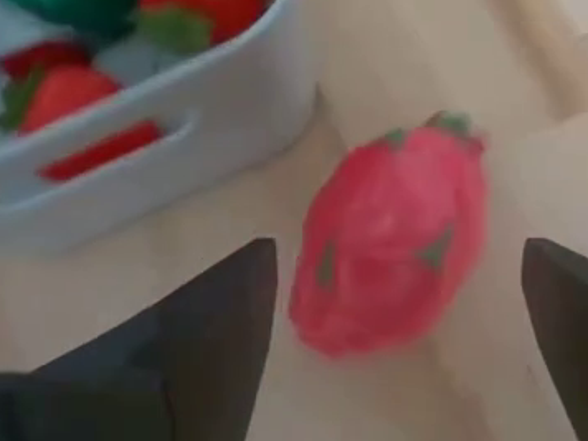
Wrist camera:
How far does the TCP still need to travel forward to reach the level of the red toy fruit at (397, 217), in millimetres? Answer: Roughly 23 mm.
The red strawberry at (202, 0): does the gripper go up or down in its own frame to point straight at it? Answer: It's up in the gripper's frame.
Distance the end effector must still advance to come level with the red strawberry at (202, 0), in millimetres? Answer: 80 mm along the approach axis.
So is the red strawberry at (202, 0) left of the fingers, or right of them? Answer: Pretty sure it's left.
